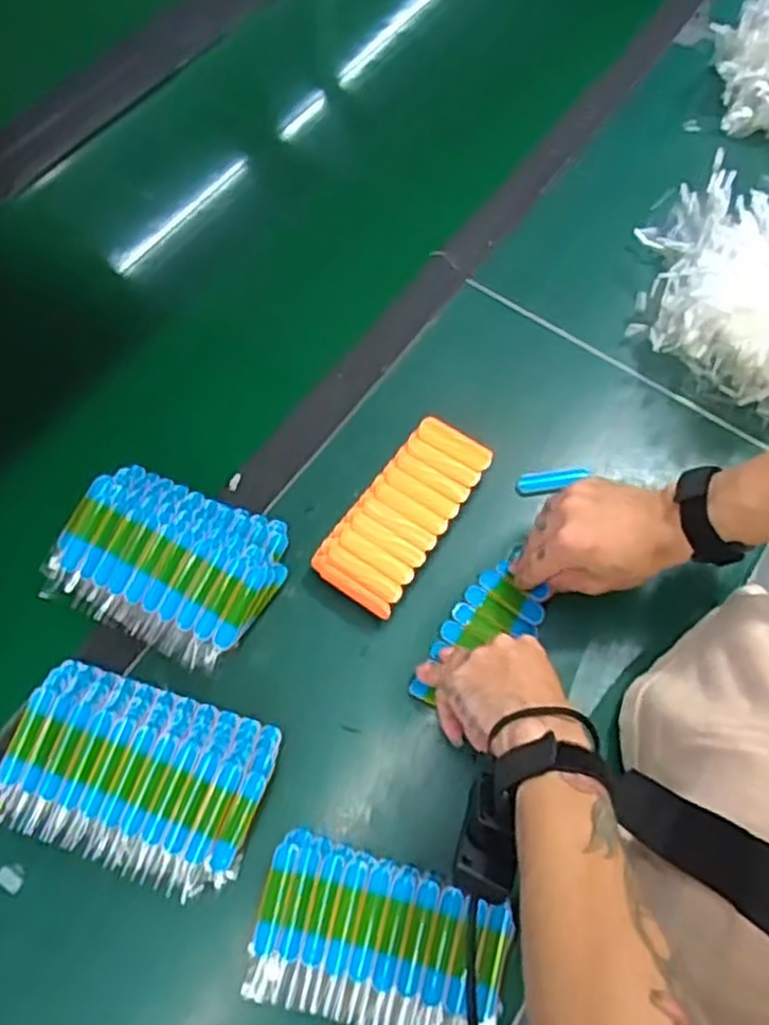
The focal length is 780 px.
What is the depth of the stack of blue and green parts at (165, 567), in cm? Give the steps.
Edge pixels: (74, 508), (264, 610)
True size ~ 16.4 cm
Size in pixels = sqrt((264 - 74)**2 + (610 - 508)**2) = 216 px
Distance from the camera = focal length * true size / size in pixels = 780 * 16.4 / 216 = 59.2 cm
